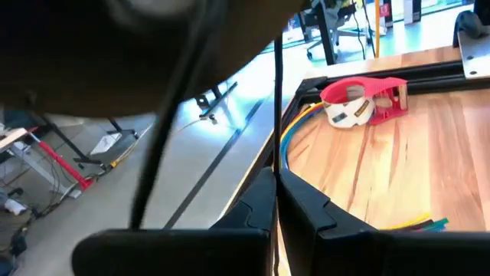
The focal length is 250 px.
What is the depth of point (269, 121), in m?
2.176
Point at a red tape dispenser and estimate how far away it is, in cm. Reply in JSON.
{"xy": [363, 100], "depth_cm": 39.8}
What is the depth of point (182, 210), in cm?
166.2
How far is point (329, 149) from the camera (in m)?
0.410
